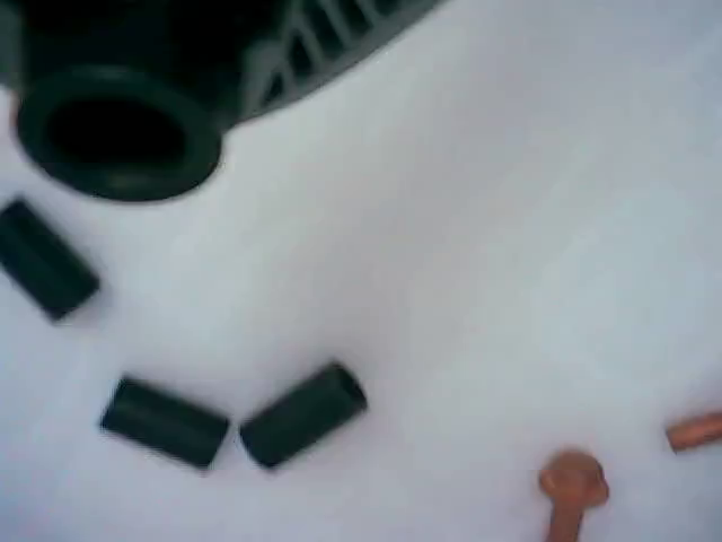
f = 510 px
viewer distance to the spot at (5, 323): 11 inches.
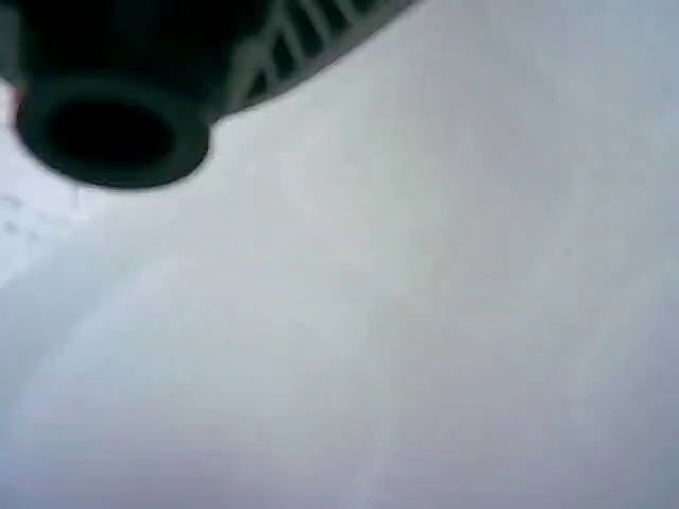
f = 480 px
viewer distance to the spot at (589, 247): 8 inches.
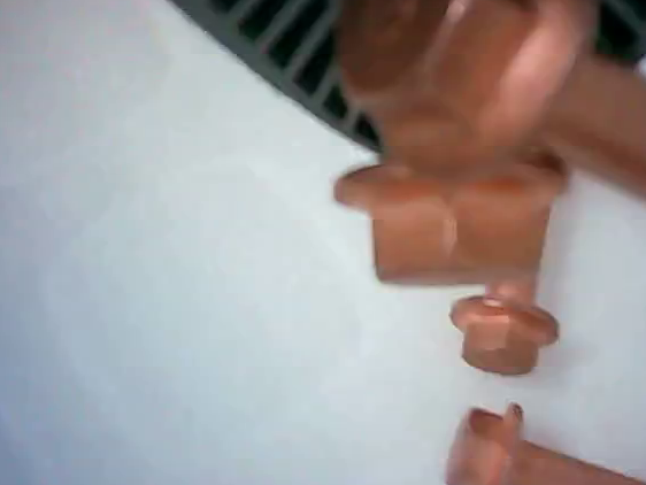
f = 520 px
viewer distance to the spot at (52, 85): 9 inches.
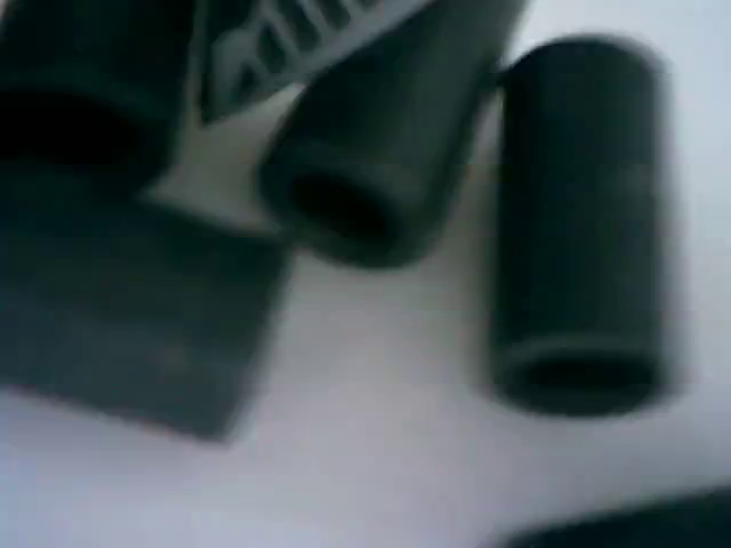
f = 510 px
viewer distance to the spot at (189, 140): 5 inches.
